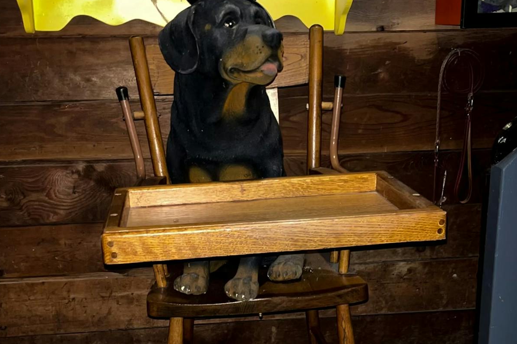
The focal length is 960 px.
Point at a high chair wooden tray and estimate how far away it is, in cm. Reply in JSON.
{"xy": [264, 217], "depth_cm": 151.1}
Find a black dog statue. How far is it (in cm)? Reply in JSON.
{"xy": [223, 99], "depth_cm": 163.7}
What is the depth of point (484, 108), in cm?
207.1
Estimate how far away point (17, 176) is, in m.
1.979
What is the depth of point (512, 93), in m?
2.070
